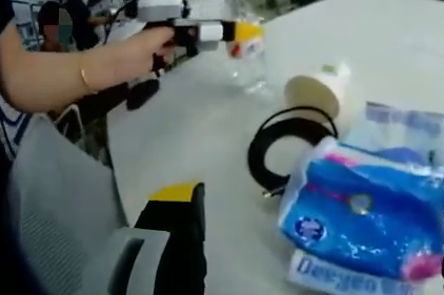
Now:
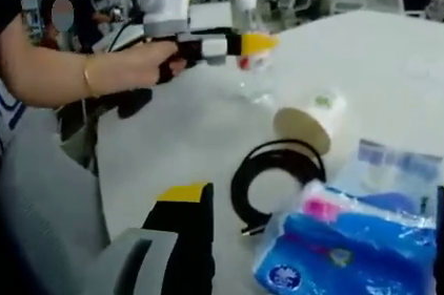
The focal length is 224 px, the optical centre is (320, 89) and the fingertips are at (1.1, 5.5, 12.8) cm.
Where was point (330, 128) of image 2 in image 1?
[338, 92]
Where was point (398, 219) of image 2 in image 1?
[409, 169]
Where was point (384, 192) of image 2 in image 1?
[393, 147]
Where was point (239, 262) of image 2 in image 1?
[262, 225]
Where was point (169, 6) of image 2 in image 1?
out of view
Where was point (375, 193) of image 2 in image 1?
[384, 148]
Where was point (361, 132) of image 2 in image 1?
[366, 96]
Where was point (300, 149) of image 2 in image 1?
[311, 116]
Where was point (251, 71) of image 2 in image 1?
[244, 59]
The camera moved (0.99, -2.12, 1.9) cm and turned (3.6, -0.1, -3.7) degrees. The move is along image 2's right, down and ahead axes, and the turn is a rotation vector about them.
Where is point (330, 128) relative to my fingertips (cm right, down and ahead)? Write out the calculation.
In image 1: (338, 92)
Lens distortion: small
With the camera's turn undone = (338, 92) rotated by (-3.6, 0.1, 3.7) degrees = (338, 107)
Disparity in y = 107 - 128 = -21 px
Pixels from centre = 107 - 89 = 18 px
Depth = (focal length × move down - pixels from centre × move ahead) / disparity = (224 × (-2.12) - 18 × 1.9) / (-21) = (-474.88 - 34.2) / (-21) = -509.08 / (-21) = 24.2 cm
Right of the camera = (x - centre x) × depth / focal length = (330 - 320) × 24.2 / 224 = 1.1 cm
Down from the camera = (y - centre y) × depth / focal length = (128 - 89) × 24.2 / 224 = 4.2 cm
From the fingertips = (right, down, depth) - fingertips = (1.1, 4.2, 24.2) - (1.1, 5.5, 12.8) = (0.0, -1.3, 11.4) cm
Between the fingers? no
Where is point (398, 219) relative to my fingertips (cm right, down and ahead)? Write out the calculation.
In image 1: (409, 169)
Lens distortion: too large to triangulate
Estimated depth ≈ 15.8 cm
Right of the camera ≈ 6.6 cm
Down from the camera ≈ 11.1 cm
From the fingertips = (right, down, depth) - fingertips = (6.6, 11.1, 15.8) - (1.1, 5.5, 12.8) = (5.5, 5.6, 3.0) cm
Between the fingers? no
